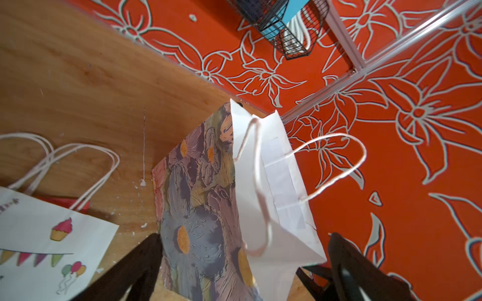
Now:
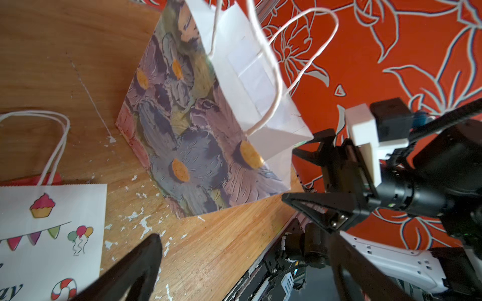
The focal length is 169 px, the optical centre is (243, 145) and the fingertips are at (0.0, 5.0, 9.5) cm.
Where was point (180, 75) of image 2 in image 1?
[211, 159]
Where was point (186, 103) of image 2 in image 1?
[208, 183]
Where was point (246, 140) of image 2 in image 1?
[244, 251]
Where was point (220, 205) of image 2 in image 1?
[206, 299]
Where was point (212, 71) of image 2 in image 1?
[233, 174]
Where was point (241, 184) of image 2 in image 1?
[231, 290]
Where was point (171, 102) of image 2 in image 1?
[197, 176]
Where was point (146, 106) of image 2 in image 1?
[178, 170]
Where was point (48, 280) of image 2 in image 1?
out of view
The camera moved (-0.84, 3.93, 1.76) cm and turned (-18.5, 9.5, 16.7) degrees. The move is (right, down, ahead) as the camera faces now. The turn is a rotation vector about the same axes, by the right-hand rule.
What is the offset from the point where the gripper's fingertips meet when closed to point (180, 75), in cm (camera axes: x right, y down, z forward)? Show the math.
In image 1: (211, 159)
Lens distortion: small, but non-square pixels can throw off triangulation
Estimated depth ~ 17.1 cm
Right of the camera ~ -6.4 cm
Down from the camera ~ -6.7 cm
From the fingertips = (right, down, depth) - fingertips = (-6.4, -6.7, 17.1) - (0.0, 5.0, 9.5) = (-6.4, -11.7, 7.6) cm
Between the fingers? no
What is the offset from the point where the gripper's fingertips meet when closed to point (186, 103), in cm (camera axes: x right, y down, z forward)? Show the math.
In image 1: (208, 183)
Lens distortion: small, but non-square pixels can throw off triangulation
Estimated depth ~ 18.1 cm
Right of the camera ~ -6.1 cm
Down from the camera ~ -4.2 cm
From the fingertips = (right, down, depth) - fingertips = (-6.1, -4.2, 18.1) - (0.0, 5.0, 9.5) = (-6.1, -9.2, 8.6) cm
Between the fingers? no
